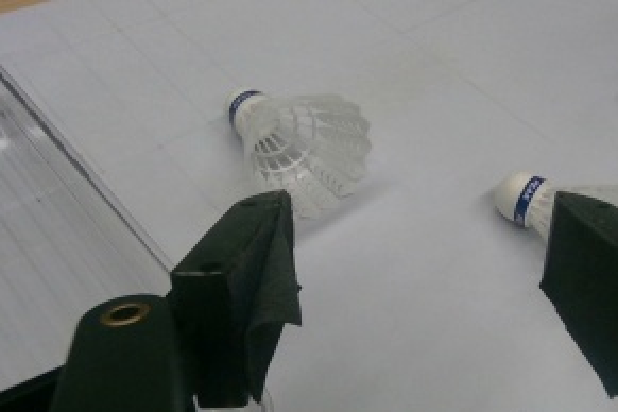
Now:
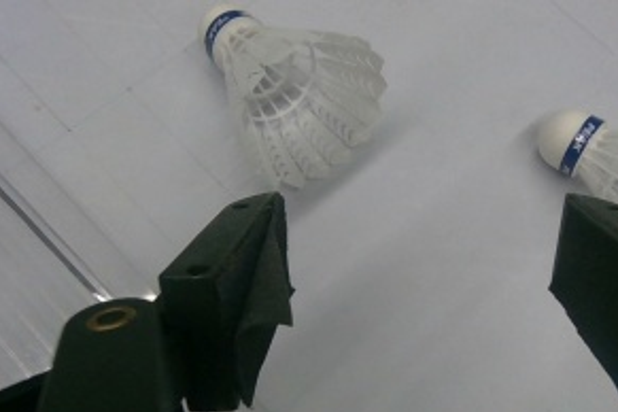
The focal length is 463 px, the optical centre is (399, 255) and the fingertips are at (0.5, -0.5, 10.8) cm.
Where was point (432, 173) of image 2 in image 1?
[407, 221]
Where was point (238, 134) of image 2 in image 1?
[247, 179]
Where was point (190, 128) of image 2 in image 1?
[206, 176]
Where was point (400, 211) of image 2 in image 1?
[380, 249]
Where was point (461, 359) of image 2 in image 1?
[433, 373]
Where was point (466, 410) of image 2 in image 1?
out of view
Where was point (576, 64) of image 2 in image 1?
[525, 150]
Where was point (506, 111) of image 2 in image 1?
[469, 179]
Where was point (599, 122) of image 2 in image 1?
[542, 179]
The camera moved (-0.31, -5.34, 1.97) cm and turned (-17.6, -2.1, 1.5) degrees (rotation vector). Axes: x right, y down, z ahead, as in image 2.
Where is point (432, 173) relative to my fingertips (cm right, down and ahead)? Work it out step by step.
Match in image 1: (407, 221)
Lens distortion: small
Corrected for the turn = (407, 221) rotated by (17.6, 2.1, -1.5) degrees = (422, 69)
Parallax in y = 69 - 173 = -104 px
Pixels from centre = 69 - 255 = -186 px
Depth = (focal length * move down - pixels from centre * move ahead) / parallax = (463 * (-5.34) - (-186) * 1.97) / (-104) = (-2472.42 - (-366.42)) / (-104) = -2106 / (-104) = 20.2 cm
Right of the camera = (x - centre x) * depth / focal length = (432 - 399) * 20.2 / 463 = 1.4 cm
Down from the camera = (y - centre y) * depth / focal length = (173 - 255) * 20.2 / 463 = -3.6 cm
Offset = (right, down, depth) - fingertips = (1.4, -3.6, 20.2) - (0.5, -0.5, 10.8) = (0.9, -3.1, 9.4) cm
Between the fingers? no
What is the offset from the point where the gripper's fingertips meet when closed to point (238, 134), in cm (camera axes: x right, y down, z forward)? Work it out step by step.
Match in image 1: (247, 179)
Lens distortion: small
Corrected for the turn = (247, 179) rotated by (17.6, 2.1, -1.5) degrees = (247, 26)
Parallax in y = 26 - 134 = -108 px
Pixels from centre = 26 - 255 = -229 px
Depth = (focal length * move down - pixels from centre * move ahead) / parallax = (463 * (-5.34) - (-229) * 1.97) / (-108) = (-2472.42 - (-451.13)) / (-108) = -2021.29 / (-108) = 18.7 cm
Right of the camera = (x - centre x) * depth / focal length = (238 - 399) * 18.7 / 463 = -6.5 cm
Down from the camera = (y - centre y) * depth / focal length = (134 - 255) * 18.7 / 463 = -4.9 cm
Offset = (right, down, depth) - fingertips = (-6.5, -4.9, 18.7) - (0.5, -0.5, 10.8) = (-7.0, -4.4, 7.9) cm
Between the fingers? no
